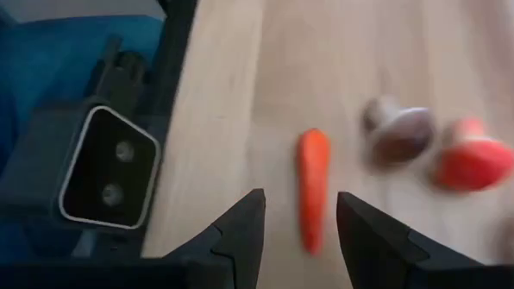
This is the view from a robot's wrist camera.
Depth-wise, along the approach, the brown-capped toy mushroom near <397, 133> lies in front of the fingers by 1.4 cm.
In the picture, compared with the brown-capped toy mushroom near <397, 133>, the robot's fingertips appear lower.
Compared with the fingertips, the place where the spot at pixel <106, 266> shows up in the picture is lower.
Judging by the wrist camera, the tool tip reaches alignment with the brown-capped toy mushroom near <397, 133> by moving up.
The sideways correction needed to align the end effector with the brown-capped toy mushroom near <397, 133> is 3.8 cm to the right.
